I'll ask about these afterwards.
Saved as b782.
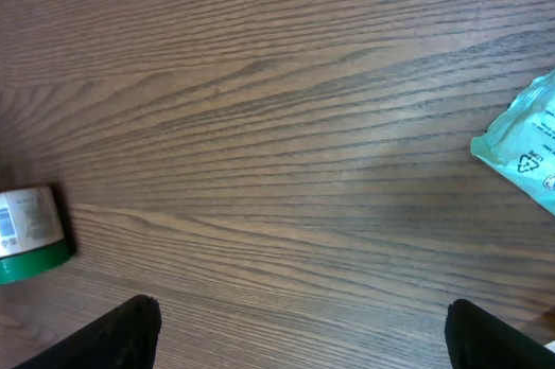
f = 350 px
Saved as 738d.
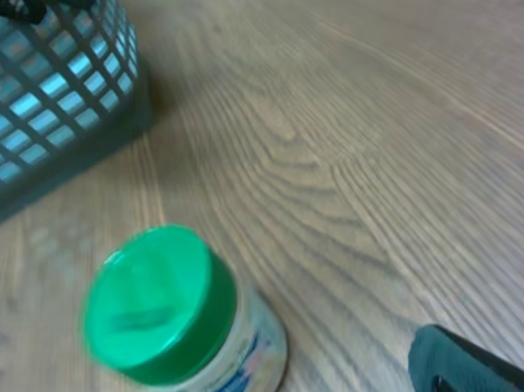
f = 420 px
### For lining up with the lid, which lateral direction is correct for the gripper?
Left

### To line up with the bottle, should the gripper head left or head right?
Left

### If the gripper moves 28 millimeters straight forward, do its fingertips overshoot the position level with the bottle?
No

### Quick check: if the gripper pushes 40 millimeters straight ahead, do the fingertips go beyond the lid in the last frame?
No

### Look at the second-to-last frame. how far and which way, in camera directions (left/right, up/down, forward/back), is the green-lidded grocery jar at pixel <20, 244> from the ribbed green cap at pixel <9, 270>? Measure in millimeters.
Right by 11 millimeters, up by 23 millimeters and back by 1 millimeter

